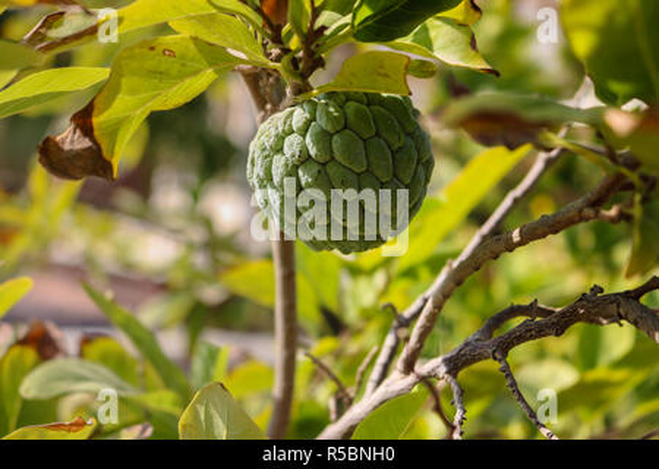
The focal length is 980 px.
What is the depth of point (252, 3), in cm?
38.4
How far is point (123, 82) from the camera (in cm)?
36.9
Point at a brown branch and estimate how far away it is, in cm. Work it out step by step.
Pixel: (284, 274)
Edges: (264, 69), (284, 436)
Span in pixels = √((284 − 264)² + (436 − 69)²) = 368 px
Physical span ≈ 17.6 cm
Distance from the camera = focal length × physical span ÷ span in pixels = 980 × 17.6 ÷ 368 = 46.9 cm
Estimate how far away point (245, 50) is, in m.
0.379
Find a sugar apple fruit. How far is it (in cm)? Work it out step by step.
Pixel: (344, 166)
Edges: (251, 183), (432, 156)
Span in pixels = √((432 − 251)² + (183 − 156)²) = 183 px
Physical span ≈ 7.4 cm
Distance from the camera = focal length × physical span ÷ span in pixels = 980 × 7.4 ÷ 183 = 39.6 cm
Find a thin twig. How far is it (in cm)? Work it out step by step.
Pixel: (466, 251)
Edges: (366, 392), (560, 148)
Span in pixels = √((560 − 366)² + (392 − 148)²) = 312 px
Physical span ≈ 15.5 cm
Distance from the camera = focal length × physical span ÷ span in pixels = 980 × 15.5 ÷ 312 = 48.7 cm
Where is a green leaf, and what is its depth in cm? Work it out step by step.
Pixel: (133, 101)
Edges: (50, 170), (207, 43)
Span in pixels = √((207 − 50)² + (170 − 43)²) = 202 px
Physical span ≈ 7.8 cm
Distance from the camera = focal length × physical span ÷ span in pixels = 980 × 7.8 ÷ 202 = 37.8 cm
